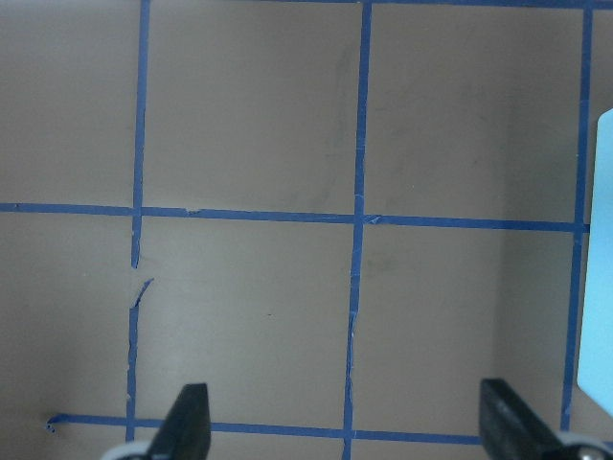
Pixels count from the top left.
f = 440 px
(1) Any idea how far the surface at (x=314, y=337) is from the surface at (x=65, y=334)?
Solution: 28.3 cm
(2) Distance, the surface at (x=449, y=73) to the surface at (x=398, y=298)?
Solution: 25.1 cm
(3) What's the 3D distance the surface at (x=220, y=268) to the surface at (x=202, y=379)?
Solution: 12.8 cm
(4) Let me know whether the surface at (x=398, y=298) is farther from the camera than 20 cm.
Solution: yes
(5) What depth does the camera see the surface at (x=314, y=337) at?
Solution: 49.3 cm
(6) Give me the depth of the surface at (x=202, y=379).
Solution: 49.9 cm
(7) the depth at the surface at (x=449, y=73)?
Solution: 47.9 cm
